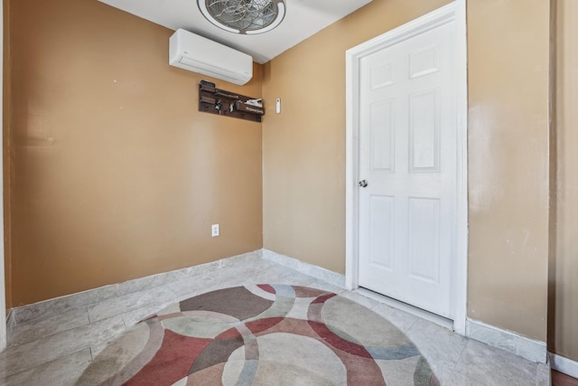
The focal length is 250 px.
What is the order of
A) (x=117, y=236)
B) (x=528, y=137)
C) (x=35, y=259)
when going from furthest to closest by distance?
(x=117, y=236), (x=35, y=259), (x=528, y=137)

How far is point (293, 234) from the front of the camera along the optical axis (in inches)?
106

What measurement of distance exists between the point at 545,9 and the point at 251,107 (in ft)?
7.62

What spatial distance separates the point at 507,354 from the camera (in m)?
1.36

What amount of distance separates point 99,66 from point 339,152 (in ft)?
6.74

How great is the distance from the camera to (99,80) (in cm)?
197

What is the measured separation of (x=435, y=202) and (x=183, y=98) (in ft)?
7.69

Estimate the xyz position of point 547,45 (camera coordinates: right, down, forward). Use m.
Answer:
(1.31, -0.74, 1.27)

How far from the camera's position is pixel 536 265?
1.31 m

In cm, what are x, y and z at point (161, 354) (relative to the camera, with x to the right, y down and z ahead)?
(-68, 86, 134)

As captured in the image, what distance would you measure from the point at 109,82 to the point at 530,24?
2790 millimetres

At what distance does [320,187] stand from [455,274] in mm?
1259

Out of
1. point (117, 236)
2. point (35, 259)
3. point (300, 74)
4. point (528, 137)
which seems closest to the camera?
point (528, 137)

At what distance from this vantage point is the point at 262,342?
4.76 feet

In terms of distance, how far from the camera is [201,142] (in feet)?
8.32

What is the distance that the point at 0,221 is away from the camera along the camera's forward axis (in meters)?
1.36

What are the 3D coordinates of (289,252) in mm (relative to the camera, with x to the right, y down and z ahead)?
(5, 648, 2730)

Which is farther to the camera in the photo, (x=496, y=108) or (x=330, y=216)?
(x=330, y=216)

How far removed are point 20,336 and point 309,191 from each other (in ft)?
7.44

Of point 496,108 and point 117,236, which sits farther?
point 117,236

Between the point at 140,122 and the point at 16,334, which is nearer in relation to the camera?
the point at 16,334

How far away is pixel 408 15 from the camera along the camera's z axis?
1.79 meters

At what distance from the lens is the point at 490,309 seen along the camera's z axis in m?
1.45
